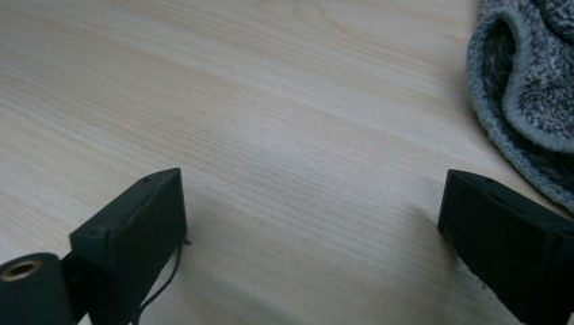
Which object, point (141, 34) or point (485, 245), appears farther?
point (141, 34)

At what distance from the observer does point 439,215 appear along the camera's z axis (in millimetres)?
98

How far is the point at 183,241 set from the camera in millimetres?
97

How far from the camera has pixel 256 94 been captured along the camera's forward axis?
128 mm

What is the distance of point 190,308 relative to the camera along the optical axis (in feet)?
0.29

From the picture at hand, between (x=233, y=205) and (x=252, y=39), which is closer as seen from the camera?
(x=233, y=205)

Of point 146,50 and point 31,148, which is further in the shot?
point 146,50

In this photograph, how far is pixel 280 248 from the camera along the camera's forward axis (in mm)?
96

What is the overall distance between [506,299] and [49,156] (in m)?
0.15

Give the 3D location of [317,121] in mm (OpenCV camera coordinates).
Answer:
(13, -17, 121)

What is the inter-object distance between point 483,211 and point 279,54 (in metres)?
0.11

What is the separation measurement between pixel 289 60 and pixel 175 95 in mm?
54

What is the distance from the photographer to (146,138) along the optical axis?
0.383 ft

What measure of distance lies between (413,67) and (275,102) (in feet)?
0.22

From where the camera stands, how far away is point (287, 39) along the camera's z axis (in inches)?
5.67

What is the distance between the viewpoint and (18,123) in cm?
12.0

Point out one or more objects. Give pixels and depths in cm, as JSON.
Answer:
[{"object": "grey knitted cloth", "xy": [535, 88], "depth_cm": 10.7}]

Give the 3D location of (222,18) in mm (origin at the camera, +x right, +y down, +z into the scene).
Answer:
(-33, -75, 152)
